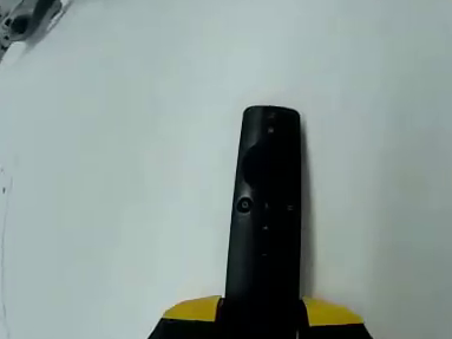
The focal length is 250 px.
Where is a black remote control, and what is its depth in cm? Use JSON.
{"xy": [262, 294], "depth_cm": 10.6}
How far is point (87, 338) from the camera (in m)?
0.144
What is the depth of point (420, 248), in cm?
13.3
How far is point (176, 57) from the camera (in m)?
0.205
